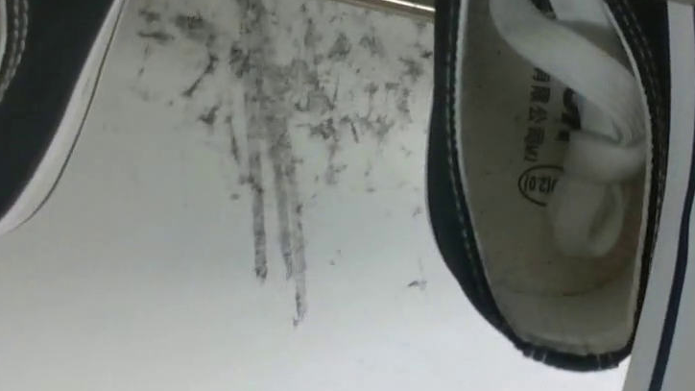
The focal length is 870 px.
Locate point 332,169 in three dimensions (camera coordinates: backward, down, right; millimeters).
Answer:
(-341, -10, -6)

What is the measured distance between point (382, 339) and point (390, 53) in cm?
11.2

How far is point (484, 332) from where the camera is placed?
0.339m

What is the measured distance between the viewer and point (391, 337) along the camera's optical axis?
343 millimetres

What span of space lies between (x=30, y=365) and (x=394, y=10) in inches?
7.76

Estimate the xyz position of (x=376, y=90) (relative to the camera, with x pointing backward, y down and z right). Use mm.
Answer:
(-337, -40, 11)

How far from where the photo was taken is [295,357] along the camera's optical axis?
1.139ft

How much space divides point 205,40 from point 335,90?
0.052 metres

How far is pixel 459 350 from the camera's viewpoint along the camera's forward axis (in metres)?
0.341

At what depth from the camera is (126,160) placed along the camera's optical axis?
348 millimetres

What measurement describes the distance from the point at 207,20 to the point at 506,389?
184 millimetres

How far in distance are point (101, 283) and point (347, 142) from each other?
0.110 metres

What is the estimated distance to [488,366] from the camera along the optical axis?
0.340m

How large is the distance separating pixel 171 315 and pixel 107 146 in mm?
69

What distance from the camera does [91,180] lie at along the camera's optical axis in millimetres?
350

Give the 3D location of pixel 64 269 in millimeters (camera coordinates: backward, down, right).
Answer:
(-353, 29, -108)

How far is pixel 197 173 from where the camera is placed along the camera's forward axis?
34.6 cm

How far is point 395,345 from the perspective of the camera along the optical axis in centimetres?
34.3
